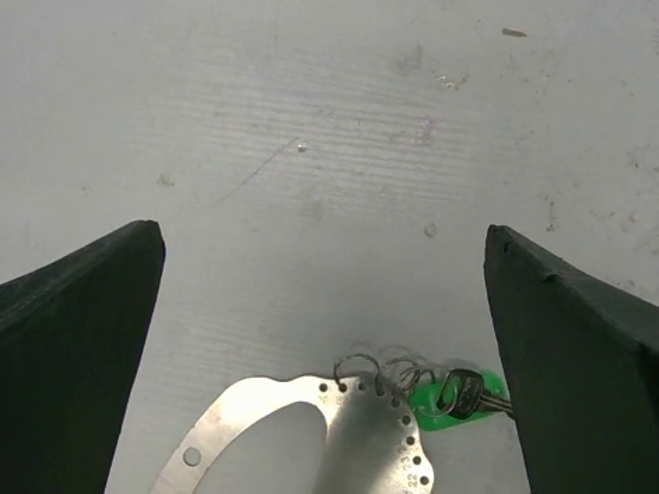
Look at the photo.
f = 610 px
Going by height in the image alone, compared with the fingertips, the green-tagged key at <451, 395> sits lower.
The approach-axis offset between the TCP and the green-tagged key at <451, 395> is 20 millimeters.
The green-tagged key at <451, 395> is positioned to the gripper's right.
